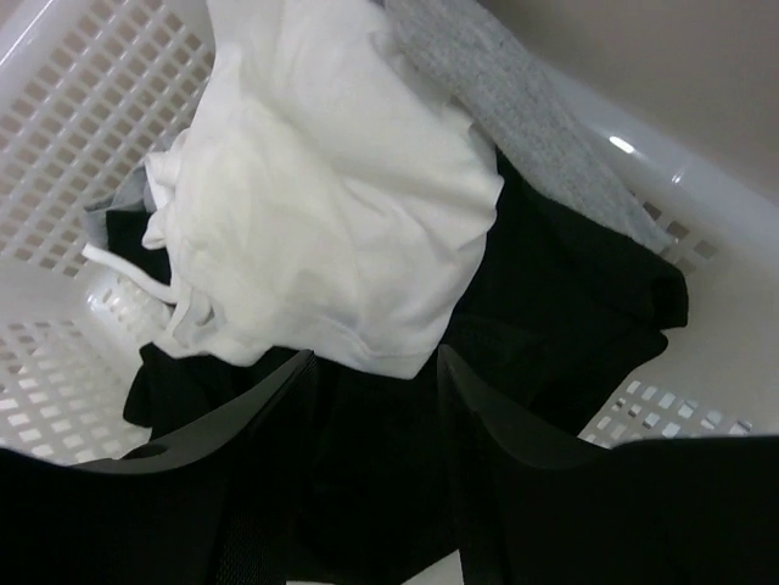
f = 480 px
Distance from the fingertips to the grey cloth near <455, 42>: 9.6cm.
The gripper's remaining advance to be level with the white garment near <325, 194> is 7.6cm.
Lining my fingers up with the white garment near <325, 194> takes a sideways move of 2.1cm left.
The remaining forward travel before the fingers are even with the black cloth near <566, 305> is 3.0cm.
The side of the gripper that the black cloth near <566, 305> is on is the right.
